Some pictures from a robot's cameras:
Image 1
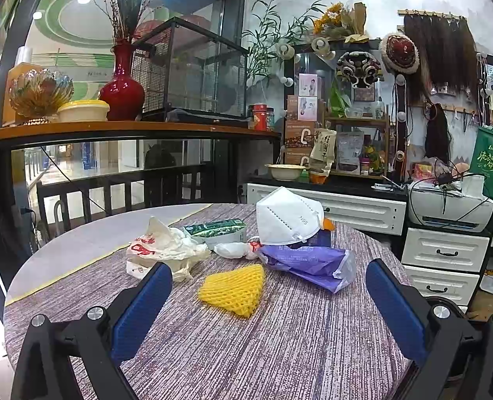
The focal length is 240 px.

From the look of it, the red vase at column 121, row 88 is 872 mm from the camera.
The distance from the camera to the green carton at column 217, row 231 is 456 mm.
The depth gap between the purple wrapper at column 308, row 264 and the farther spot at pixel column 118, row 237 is 180 mm.
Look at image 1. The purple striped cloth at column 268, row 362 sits 202 mm from the camera.
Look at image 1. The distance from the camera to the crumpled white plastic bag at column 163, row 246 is 394 mm.
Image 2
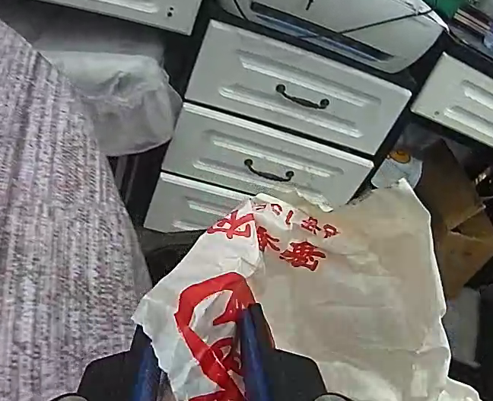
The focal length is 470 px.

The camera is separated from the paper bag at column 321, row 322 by 138 mm.
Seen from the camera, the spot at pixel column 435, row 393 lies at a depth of 132 mm.
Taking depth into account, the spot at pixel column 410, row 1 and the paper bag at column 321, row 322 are 768 mm apart.
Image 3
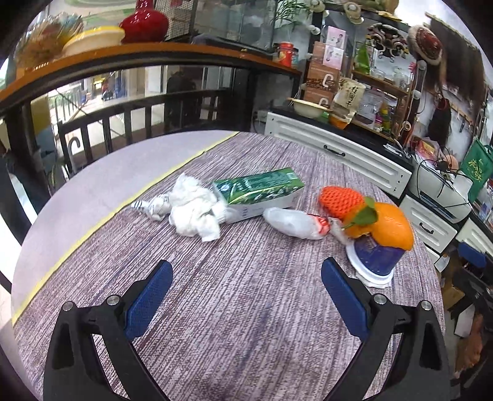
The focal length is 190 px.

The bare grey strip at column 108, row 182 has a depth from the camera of 298 mm.
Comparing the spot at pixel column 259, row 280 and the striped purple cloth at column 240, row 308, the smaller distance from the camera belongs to the striped purple cloth at column 240, row 308.
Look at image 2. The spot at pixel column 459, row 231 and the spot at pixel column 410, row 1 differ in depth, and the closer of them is the spot at pixel column 410, row 1.
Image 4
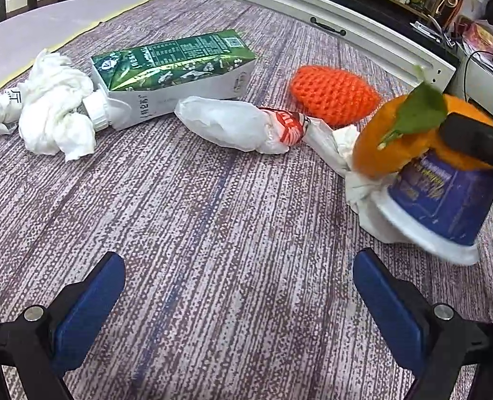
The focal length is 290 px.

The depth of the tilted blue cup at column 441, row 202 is 133 mm.
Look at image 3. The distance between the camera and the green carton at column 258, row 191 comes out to 240 mm.
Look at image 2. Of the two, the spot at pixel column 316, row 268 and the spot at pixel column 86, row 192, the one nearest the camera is the spot at pixel column 316, row 268.
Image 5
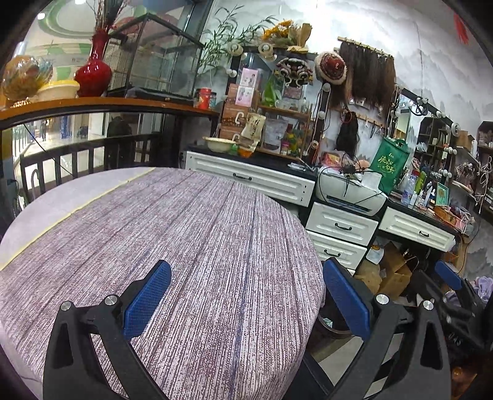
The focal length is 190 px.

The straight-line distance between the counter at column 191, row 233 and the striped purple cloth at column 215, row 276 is 120 mm.
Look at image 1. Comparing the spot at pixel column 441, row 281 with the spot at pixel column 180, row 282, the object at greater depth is the spot at pixel column 441, row 281.
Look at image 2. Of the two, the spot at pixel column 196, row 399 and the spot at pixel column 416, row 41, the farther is the spot at pixel column 416, row 41.
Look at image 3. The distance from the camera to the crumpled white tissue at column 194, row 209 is 215 mm.
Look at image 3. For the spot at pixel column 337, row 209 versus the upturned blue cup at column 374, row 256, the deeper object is the spot at pixel column 337, row 209.
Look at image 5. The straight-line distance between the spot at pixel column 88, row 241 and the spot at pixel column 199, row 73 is 1603 mm.
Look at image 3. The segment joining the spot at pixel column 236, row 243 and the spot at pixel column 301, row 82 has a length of 1233 mm.
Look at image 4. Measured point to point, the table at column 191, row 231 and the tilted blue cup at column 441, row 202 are 143 mm apart.
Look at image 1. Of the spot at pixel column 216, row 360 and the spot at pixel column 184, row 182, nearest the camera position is the spot at pixel column 216, row 360.
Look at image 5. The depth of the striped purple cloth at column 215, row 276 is 263 mm.
